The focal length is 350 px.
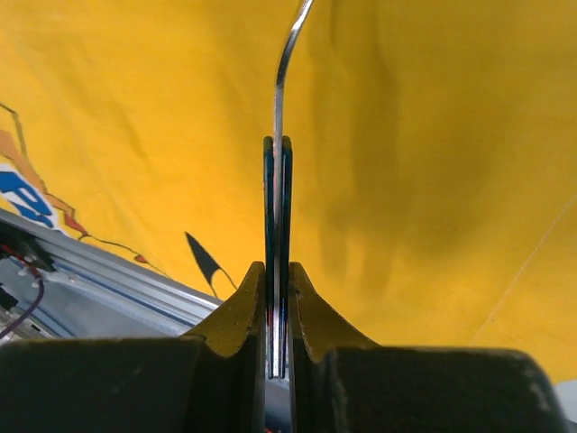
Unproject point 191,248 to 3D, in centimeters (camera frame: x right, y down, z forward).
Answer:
(-6.5, 1.9, 23.5)

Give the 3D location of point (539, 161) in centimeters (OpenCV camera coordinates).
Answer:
(7.1, -1.7, 9.9)

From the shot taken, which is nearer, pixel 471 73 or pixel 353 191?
pixel 471 73

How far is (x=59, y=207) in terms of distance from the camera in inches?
11.39

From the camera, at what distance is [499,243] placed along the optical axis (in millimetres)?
125

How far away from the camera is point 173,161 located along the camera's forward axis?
0.17 meters

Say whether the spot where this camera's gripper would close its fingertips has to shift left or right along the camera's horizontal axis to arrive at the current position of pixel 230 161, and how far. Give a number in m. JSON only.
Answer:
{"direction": "left", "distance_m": 0.022}

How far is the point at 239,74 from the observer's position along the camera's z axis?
0.401 ft

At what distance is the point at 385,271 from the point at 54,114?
19.3cm

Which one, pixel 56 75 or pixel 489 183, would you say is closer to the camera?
pixel 489 183

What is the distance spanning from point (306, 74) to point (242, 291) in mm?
71

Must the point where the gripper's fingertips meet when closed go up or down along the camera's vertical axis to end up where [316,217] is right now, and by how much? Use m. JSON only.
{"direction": "up", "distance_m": 0.021}

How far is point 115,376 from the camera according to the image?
1.24 inches

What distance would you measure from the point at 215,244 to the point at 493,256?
150mm

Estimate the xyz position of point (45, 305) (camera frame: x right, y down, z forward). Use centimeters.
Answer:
(-45.9, 16.2, 65.9)

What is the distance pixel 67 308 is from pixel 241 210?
0.55 meters

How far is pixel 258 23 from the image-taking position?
106mm

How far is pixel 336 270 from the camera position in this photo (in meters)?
0.18

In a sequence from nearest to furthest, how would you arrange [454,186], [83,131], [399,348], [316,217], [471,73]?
[399,348], [471,73], [454,186], [316,217], [83,131]

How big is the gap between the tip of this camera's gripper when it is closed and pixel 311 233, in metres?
0.03

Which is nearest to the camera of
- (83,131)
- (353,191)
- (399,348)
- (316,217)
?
(399,348)

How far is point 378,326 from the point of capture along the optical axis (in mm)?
202

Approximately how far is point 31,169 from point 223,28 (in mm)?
224

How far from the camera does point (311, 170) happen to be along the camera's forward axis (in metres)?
0.14

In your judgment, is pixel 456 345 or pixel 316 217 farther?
pixel 316 217

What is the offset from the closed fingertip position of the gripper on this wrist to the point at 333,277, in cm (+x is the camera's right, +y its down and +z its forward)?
(2.7, 1.0, 3.8)

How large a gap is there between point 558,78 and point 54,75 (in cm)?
19.8
